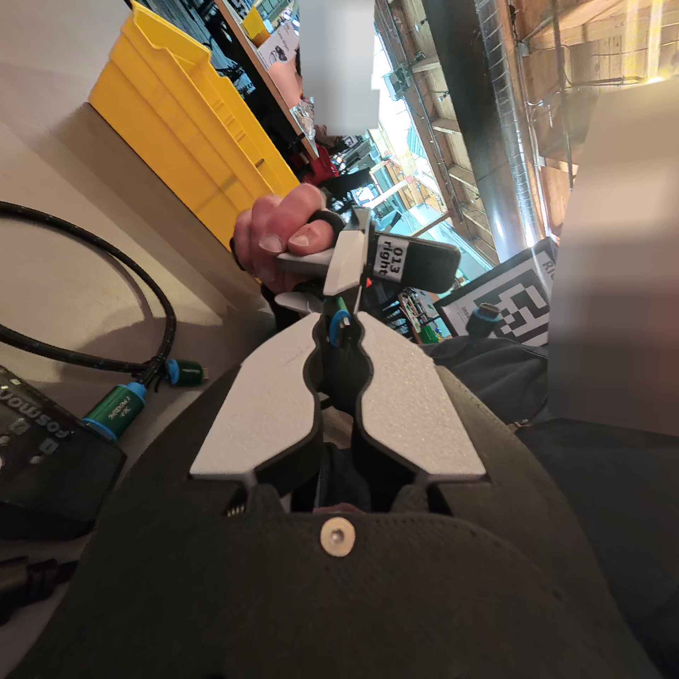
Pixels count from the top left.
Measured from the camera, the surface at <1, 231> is 17.0 centimeters away.
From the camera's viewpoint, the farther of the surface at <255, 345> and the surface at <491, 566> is the surface at <255, 345>.
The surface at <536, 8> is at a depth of 277.3 centimeters.
